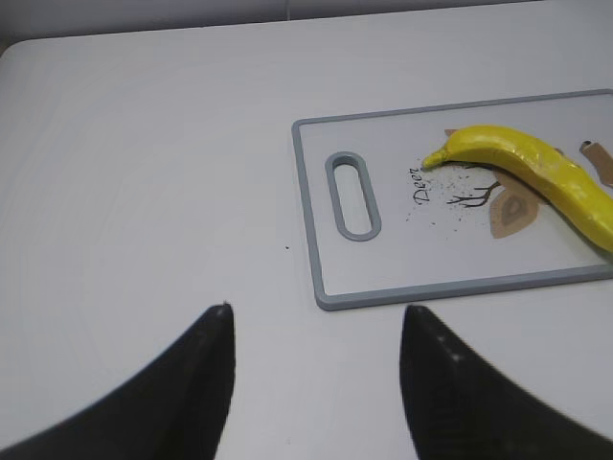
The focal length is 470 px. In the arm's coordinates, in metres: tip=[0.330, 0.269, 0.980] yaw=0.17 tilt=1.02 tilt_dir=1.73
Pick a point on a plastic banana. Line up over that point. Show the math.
Plastic banana: pixel (510, 149)
Where the gripper would land: below the image
Error right in the image: about 0.183 m
Error up in the image: about 0.268 m
Image right, in the arm's axes = (cos(yaw), sin(yaw)) = (cos(0.17), sin(0.17)) = (0.986, 0.169)
Image up, in the arm's axes = (-sin(yaw), cos(yaw)) = (-0.169, 0.986)
Move = error right * image right + error up * image up = 0.183 * (0.986, 0.169) + 0.268 * (-0.169, 0.986) = (0.135, 0.295) m
Target = tip + move = (0.330, 0.269) + (0.135, 0.295) = (0.465, 0.564) m
Length of the move = sqrt(0.135^2 + 0.295^2) = 0.324 m
Lined up to begin with (within 0.02 m)? 0.324 >= 0.02, so no
